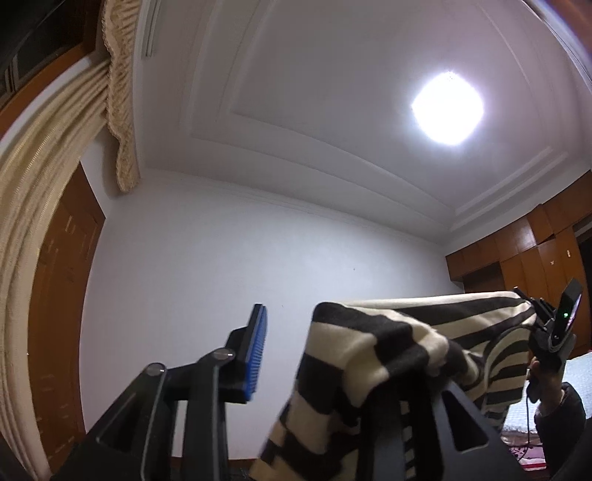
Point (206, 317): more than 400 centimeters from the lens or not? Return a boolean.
False
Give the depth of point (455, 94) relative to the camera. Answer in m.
1.136
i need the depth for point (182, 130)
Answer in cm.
157.4
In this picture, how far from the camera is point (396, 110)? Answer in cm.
147.7
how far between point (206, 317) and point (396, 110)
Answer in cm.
229.3
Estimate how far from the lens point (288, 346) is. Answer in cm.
184.4
